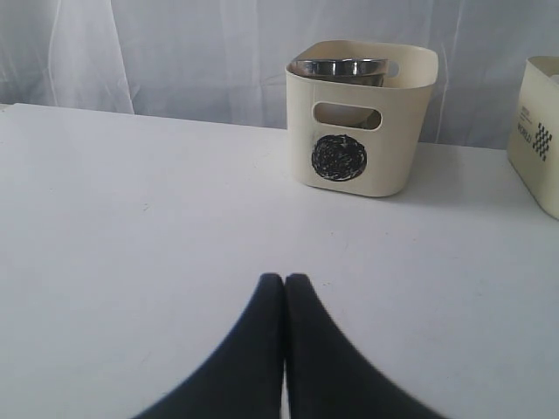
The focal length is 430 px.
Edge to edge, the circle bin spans 18 cm.
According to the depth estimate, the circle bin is 55 cm from the camera.
